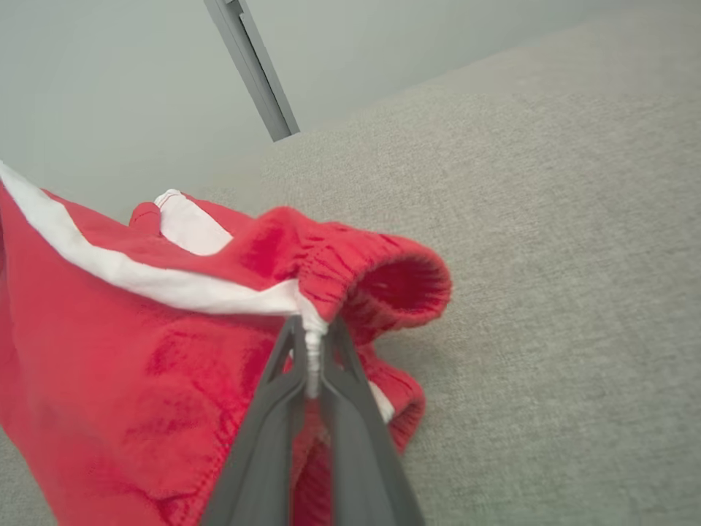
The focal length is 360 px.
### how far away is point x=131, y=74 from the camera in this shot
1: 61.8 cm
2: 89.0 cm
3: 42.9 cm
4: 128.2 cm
1

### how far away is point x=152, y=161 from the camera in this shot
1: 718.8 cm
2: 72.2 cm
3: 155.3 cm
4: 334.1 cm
2

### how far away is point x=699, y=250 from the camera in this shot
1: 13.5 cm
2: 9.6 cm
1

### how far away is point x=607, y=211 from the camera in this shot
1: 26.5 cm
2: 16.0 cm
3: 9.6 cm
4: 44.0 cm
2

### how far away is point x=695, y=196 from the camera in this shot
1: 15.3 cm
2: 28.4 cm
1

